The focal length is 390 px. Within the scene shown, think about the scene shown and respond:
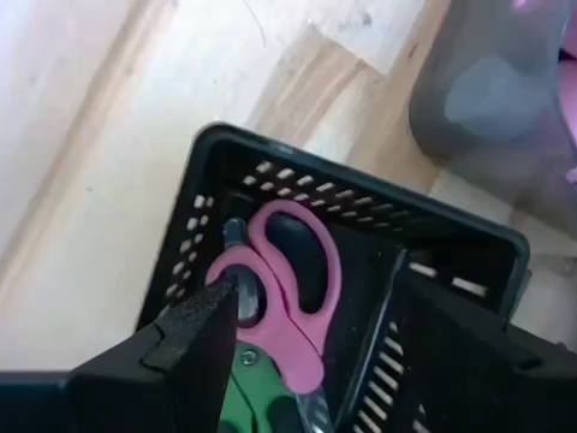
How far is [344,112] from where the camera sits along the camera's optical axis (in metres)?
0.163

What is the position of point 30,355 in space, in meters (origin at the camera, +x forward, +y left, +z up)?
(0.143, 0.097, -0.052)

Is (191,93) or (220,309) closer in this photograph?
(220,309)

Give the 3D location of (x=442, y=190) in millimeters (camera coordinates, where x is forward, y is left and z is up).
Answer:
(178, -70, 12)

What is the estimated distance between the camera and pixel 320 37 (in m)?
0.158

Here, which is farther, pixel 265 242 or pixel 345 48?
pixel 345 48

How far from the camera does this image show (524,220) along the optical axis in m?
0.190

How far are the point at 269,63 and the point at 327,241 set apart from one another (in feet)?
0.242

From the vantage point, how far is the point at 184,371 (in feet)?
0.207

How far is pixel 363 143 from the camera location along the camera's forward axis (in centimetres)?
16.7

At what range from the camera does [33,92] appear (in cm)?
13.5

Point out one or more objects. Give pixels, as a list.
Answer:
- black mesh tray (374,217)

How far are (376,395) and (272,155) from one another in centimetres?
11.7

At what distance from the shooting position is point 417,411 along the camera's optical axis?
14.1 cm

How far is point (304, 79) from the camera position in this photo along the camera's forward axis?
158 millimetres

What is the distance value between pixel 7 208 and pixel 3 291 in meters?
0.031

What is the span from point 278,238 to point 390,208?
0.043 meters
